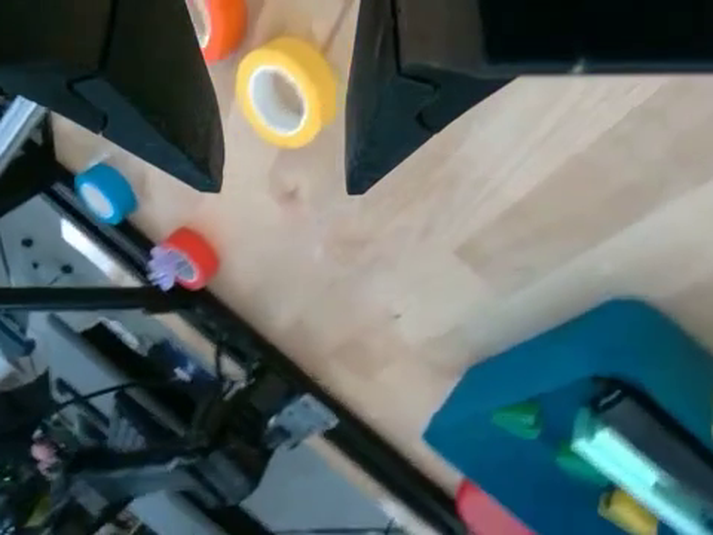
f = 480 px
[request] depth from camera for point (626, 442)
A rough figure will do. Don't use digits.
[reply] Two hundred ninety-five millimetres
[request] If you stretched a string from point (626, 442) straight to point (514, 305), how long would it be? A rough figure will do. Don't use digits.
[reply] One hundred two millimetres
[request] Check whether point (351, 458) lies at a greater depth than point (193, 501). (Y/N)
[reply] N
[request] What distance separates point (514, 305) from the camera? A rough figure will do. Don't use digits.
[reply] Three hundred thirty-one millimetres
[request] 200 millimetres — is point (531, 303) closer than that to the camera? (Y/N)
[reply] N
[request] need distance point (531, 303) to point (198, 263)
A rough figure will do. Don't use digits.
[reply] Three hundred eleven millimetres
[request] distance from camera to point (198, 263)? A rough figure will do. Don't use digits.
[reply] Four hundred seventy millimetres
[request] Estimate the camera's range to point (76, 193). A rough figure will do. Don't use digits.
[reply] Five hundred twenty-five millimetres
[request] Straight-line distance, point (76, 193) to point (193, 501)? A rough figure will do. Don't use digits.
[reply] Four hundred eighty-two millimetres
